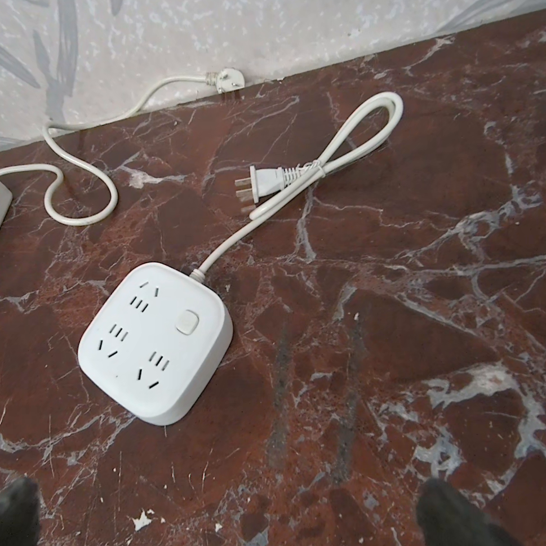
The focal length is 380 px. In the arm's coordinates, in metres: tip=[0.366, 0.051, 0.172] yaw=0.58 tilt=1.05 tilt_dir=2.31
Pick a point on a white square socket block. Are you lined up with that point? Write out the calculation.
White square socket block: at (157, 335)
Going straight down, the gripper lands at: (292, 517)
Error right in the picture ≈ -0.083 m
Error up in the picture ≈ 0.107 m
Picture right, in the arm's axes = (cos(yaw), sin(yaw)) = (cos(0.58), sin(0.58)) = (0.836, 0.548)
Picture up, in the arm's axes = (-sin(yaw), cos(yaw)) = (-0.548, 0.836)
Move = error right × picture right + error up × picture up = -0.083 × (0.836, 0.548) + 0.107 × (-0.548, 0.836) = (-0.128, 0.044) m
Target = tip + move = (0.366, 0.051) + (-0.128, 0.044) = (0.238, 0.095) m
Distance to move = √((-0.128)² + 0.044²) = 0.135 m
Lined up (within 0.02 m)? 0.135 ≥ 0.02, so no
